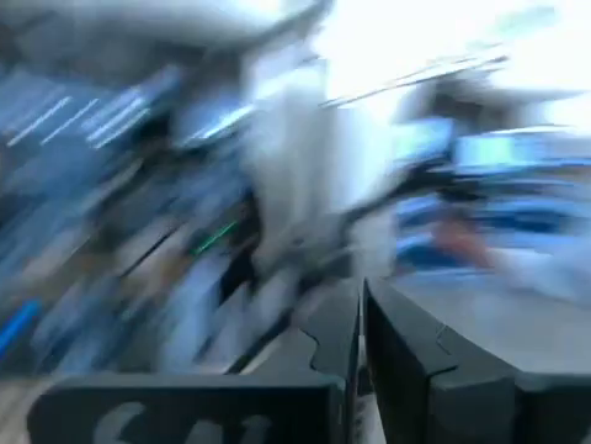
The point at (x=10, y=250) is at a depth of 141.6 cm.
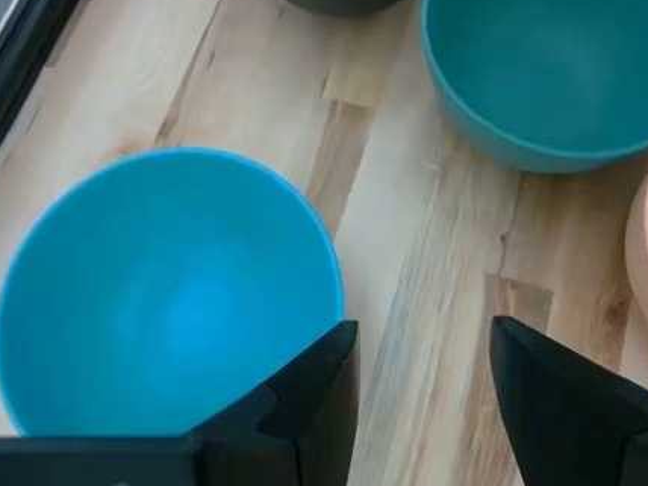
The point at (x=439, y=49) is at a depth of 27.0 cm.
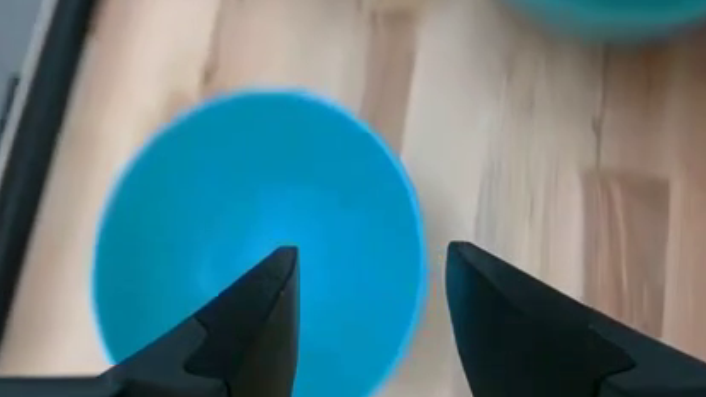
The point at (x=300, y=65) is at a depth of 32.6 cm.
